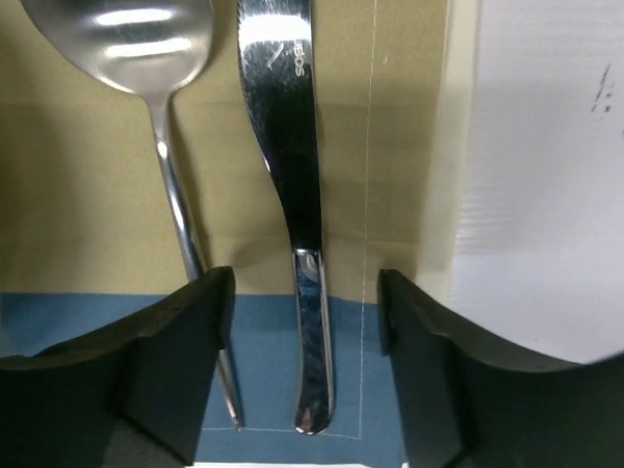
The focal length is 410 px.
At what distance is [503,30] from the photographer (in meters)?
0.113

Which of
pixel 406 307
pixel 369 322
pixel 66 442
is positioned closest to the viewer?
pixel 66 442

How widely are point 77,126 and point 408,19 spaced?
0.109 m

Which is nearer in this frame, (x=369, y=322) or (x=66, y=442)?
(x=66, y=442)

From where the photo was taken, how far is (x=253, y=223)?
0.147m

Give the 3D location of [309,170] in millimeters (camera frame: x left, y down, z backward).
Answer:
(1, -21, -134)

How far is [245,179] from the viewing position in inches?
5.47

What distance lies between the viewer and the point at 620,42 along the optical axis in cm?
11.3

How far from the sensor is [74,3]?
10.7 centimetres

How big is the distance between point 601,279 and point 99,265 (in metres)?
0.194

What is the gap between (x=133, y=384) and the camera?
3.12 inches

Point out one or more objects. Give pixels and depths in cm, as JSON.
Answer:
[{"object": "spoon", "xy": [151, 31], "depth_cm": 11.3}]

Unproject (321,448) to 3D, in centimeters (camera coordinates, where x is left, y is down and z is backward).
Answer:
(-0.5, 10.9, -20.9)

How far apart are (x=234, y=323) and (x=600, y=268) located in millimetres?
145

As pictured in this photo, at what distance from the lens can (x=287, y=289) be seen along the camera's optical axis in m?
0.161

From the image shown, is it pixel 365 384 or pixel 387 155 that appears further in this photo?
pixel 365 384

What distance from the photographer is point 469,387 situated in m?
0.065

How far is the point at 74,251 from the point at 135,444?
4.02 inches
